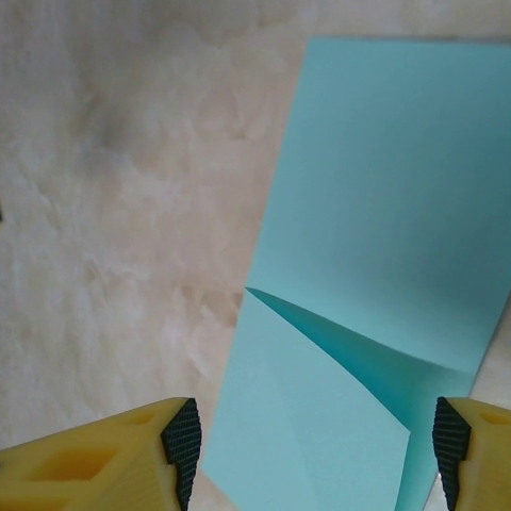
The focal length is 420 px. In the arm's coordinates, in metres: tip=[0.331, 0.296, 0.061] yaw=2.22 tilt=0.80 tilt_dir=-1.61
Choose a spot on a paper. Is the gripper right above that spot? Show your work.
Paper: pixel (425, 148)
Where the gripper would land: (410, 375)
Offset right in the picture ≈ 0.007 m
Offset up in the picture ≈ 0.070 m
Picture right, in the arm's axes = (cos(yaw), sin(yaw)) = (cos(2.22), sin(2.22)) = (-0.605, 0.797)
Picture up, in the arm's axes = (-sin(yaw), cos(yaw)) = (-0.797, -0.605)
Move = offset right × picture right + offset up × picture up = 0.007 × (-0.605, 0.797) + 0.070 × (-0.797, -0.605) = (-0.060, -0.037) m
Target = tip + move = (0.331, 0.296) + (-0.060, -0.037) = (0.271, 0.259) m
Length of the move = √((-0.060)² + (-0.037)²) = 0.070 m
Lined up (within 0.02 m)? 0.070 ≥ 0.02, so no
